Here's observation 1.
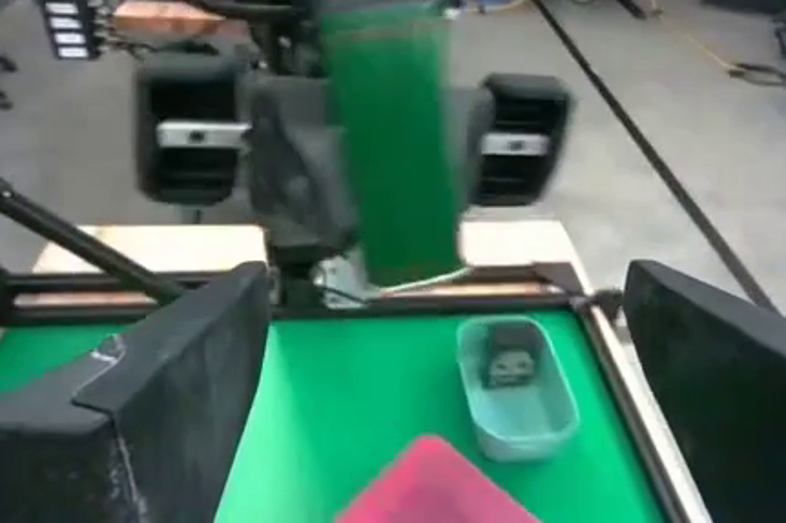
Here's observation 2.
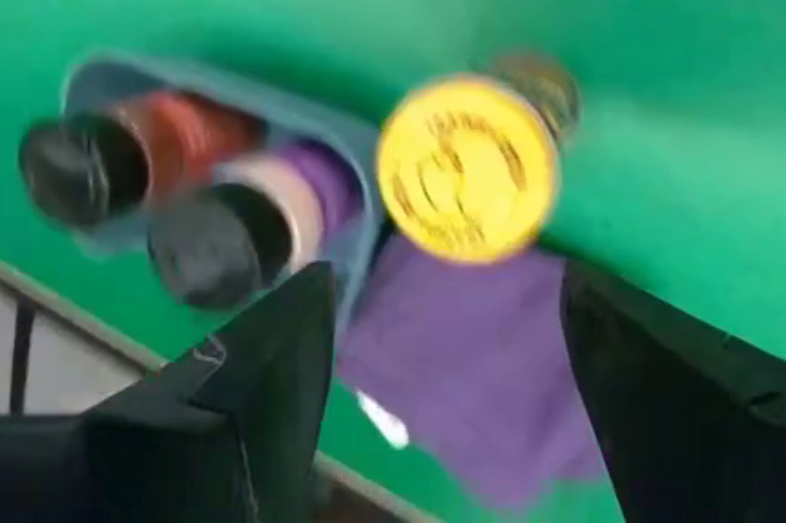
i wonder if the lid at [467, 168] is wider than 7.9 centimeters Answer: Nope
